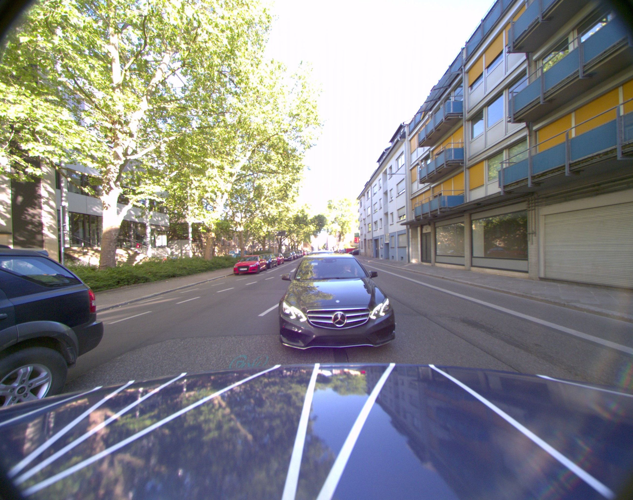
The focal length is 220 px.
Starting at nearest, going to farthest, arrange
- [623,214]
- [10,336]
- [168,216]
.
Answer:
[10,336] → [623,214] → [168,216]

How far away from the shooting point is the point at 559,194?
26.2 feet

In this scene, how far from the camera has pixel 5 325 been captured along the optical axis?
1997mm

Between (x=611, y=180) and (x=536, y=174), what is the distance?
1.67 metres

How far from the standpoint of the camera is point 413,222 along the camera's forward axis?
18285 millimetres

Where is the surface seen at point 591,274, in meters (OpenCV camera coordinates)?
(8.87, 0.71, 7.20)

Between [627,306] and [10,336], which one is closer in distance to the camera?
[10,336]

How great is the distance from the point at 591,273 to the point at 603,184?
2758 mm

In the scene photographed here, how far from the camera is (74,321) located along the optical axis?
2528mm

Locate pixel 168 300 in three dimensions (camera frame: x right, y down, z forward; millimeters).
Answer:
(-5819, 1857, 8675)

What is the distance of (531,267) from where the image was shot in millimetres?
9106

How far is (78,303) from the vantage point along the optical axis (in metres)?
2.66

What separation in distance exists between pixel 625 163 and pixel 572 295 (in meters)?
3.79

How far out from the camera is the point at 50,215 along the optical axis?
13.9 m

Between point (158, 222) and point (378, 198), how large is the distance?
30.5m

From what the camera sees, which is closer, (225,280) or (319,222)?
(225,280)

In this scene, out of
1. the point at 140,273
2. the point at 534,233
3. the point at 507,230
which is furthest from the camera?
the point at 507,230

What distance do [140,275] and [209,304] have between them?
21.0 feet

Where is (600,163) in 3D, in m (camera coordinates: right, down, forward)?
(7.32, -2.31, 5.76)

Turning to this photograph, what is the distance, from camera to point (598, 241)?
699cm

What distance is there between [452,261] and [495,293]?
716 centimetres

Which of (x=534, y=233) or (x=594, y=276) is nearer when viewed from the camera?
(x=594, y=276)

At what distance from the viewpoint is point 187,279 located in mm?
14192
